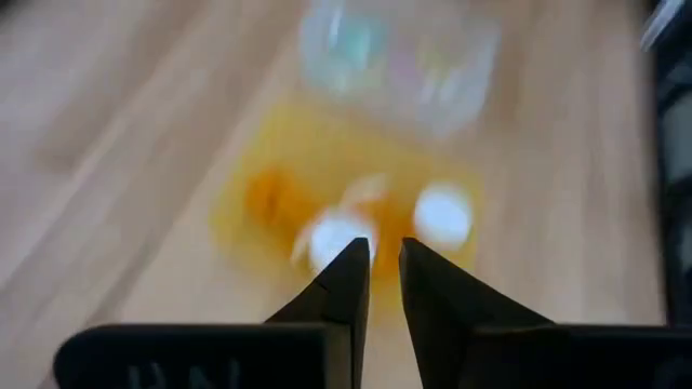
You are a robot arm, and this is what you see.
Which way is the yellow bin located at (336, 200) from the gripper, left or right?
left
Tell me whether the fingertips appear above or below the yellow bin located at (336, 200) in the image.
below
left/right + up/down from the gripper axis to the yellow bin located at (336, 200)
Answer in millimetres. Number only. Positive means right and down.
(-22, 52)
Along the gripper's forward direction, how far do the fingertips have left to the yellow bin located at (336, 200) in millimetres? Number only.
193
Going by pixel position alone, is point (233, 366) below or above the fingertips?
below
